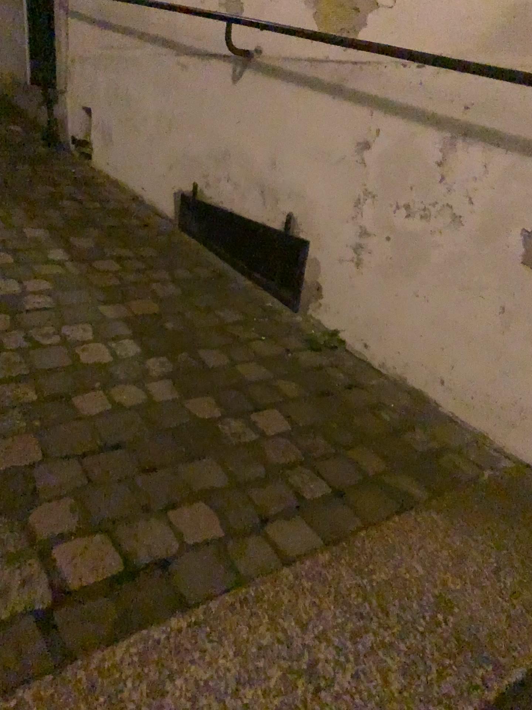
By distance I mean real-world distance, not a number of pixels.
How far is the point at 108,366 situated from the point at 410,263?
2.82 feet

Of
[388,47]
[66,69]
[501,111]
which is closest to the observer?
[501,111]

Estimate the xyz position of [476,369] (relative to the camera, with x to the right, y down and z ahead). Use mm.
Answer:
(547, 56, 1523)

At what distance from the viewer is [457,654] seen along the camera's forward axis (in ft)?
3.17

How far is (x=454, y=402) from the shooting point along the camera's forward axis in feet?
5.24

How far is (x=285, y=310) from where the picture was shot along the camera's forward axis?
200 cm

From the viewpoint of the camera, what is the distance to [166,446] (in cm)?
129

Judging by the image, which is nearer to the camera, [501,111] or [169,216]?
[501,111]

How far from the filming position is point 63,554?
3.30 ft

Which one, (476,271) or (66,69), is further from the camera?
(66,69)

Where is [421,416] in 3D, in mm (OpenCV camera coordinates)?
(422, 186, 1594)

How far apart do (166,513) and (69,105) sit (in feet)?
9.30

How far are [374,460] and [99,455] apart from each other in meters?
0.62

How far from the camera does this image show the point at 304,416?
149 centimetres

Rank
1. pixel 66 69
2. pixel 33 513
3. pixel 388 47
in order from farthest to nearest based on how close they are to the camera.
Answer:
1. pixel 66 69
2. pixel 388 47
3. pixel 33 513

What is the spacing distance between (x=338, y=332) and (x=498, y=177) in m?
0.70

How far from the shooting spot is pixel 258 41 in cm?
196

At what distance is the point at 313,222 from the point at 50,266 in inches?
34.5

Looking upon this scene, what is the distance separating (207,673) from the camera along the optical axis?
86 centimetres

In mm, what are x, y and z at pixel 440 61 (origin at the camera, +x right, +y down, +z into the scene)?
(419, -683, 1407)

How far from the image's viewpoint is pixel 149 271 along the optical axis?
2.05 meters

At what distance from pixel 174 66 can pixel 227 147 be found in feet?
1.58

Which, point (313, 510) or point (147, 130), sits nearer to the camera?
point (313, 510)
